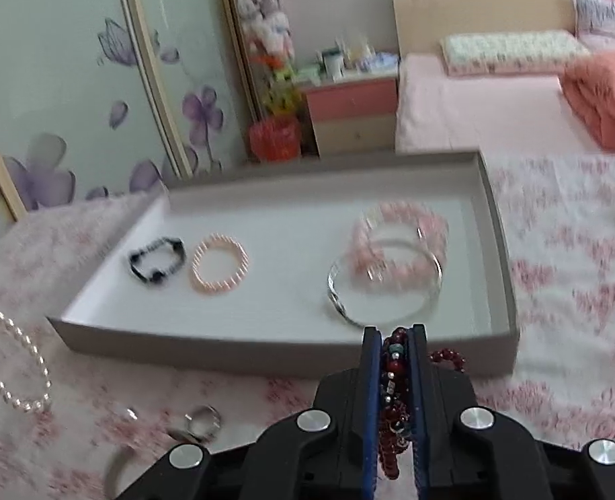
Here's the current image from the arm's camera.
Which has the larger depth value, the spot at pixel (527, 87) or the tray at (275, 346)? The spot at pixel (527, 87)
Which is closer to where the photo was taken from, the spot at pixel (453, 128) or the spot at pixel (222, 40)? The spot at pixel (453, 128)
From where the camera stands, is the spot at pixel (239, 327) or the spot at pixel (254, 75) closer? The spot at pixel (239, 327)
